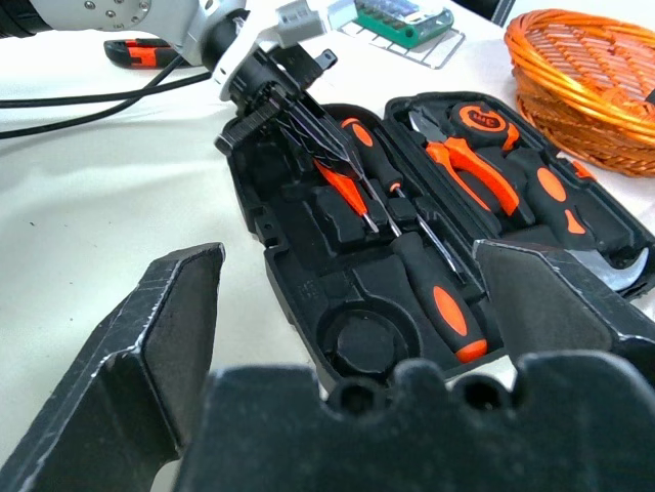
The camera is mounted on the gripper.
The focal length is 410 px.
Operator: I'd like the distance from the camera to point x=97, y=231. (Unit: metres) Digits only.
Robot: 0.25
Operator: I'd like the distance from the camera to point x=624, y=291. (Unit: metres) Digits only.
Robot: 0.27
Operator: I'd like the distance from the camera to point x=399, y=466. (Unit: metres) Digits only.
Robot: 0.04
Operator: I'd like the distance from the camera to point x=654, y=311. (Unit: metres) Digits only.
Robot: 0.28
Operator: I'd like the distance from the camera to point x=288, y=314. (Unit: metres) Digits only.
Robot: 0.23
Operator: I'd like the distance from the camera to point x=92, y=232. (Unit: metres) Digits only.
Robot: 0.25
